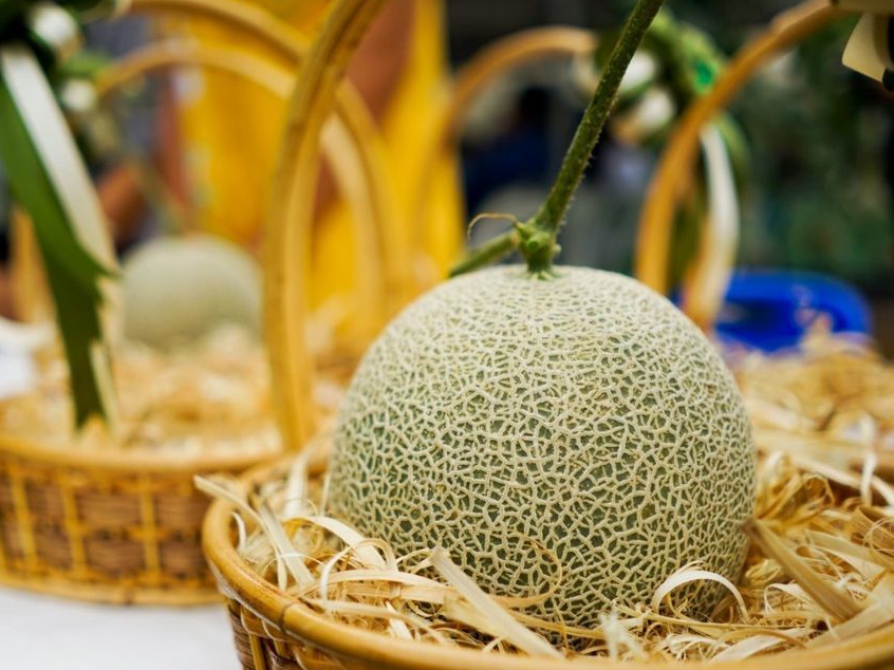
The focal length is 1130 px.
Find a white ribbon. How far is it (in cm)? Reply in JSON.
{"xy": [57, 147], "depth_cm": 54.2}
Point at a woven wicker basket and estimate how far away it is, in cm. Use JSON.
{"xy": [127, 486], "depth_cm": 54.0}
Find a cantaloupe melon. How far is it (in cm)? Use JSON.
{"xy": [551, 419], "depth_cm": 39.5}
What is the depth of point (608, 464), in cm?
39.3
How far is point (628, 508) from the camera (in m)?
0.393
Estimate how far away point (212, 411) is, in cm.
68.3
